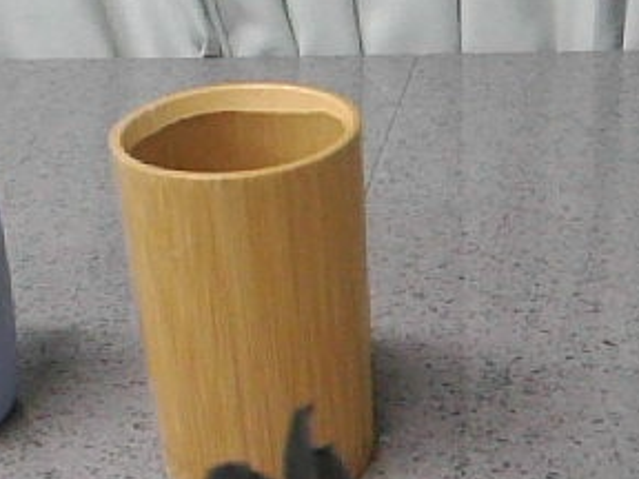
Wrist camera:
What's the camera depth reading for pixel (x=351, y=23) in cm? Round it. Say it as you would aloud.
Eighty centimetres
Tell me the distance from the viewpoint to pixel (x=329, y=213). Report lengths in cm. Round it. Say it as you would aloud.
Thirty-four centimetres
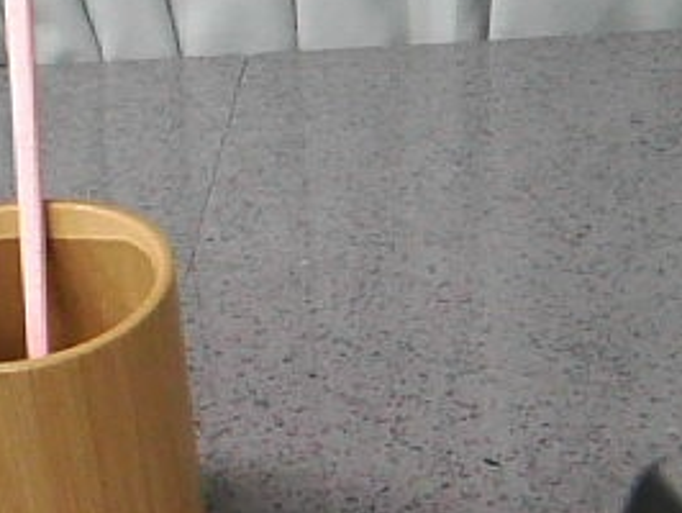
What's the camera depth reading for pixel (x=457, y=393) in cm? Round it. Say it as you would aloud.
Forty-eight centimetres
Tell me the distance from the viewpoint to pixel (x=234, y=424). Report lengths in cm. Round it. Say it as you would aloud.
Forty-six centimetres
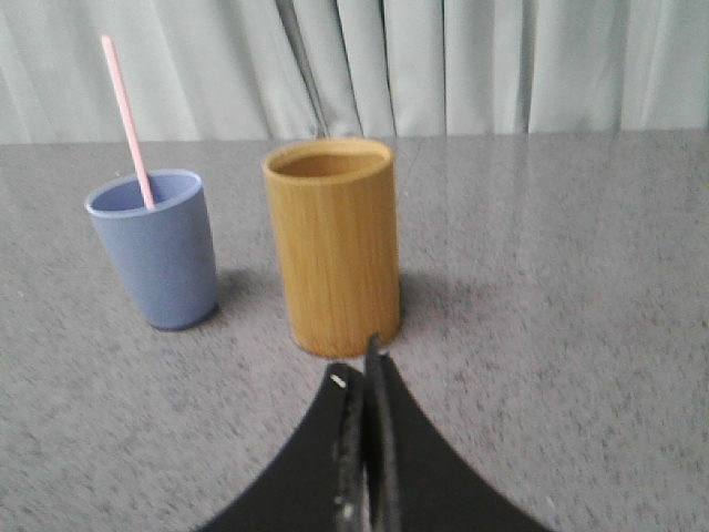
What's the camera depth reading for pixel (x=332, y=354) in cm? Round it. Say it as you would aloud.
Thirty-seven centimetres
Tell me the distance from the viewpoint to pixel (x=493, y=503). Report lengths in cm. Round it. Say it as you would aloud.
Seven centimetres
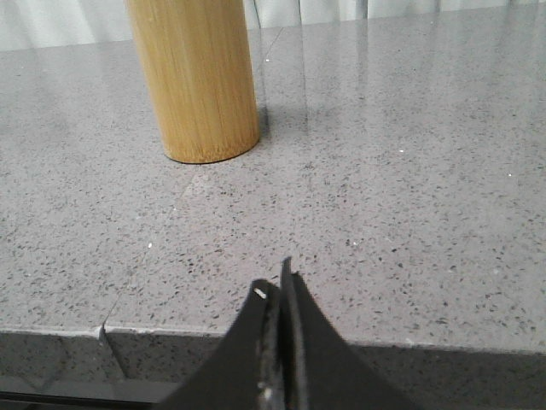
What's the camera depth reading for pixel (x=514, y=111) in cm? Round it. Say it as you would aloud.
Thirty-three centimetres
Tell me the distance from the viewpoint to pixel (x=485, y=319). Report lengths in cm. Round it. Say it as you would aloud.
Seventeen centimetres
